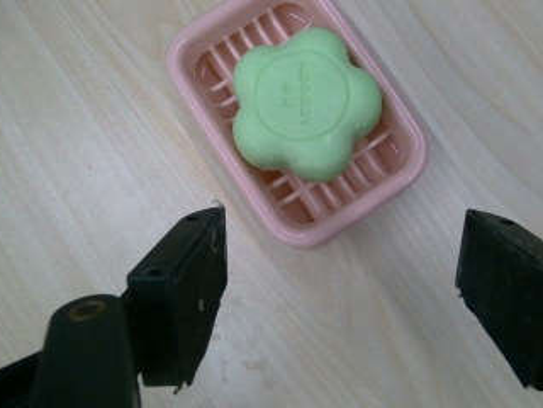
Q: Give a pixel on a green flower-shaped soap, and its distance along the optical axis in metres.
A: (306,102), 0.150 m
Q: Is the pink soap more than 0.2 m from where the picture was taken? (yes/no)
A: No pink soap visible
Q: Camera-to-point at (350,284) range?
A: 0.190 m
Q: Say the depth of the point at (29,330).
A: 0.211 m
